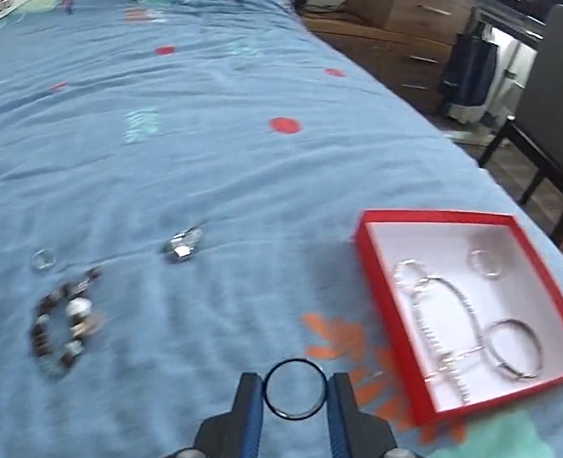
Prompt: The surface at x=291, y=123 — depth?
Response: I'd say 22 inches.

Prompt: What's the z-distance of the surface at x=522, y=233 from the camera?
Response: Around 15 inches.

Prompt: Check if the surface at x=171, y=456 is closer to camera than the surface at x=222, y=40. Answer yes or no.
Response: yes

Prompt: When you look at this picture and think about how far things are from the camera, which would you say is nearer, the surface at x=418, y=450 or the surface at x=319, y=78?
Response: That would be the surface at x=418, y=450.

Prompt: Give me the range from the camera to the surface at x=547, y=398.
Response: The camera is 11 inches from the surface at x=547, y=398.

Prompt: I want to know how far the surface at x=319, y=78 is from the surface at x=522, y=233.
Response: Around 20 inches.

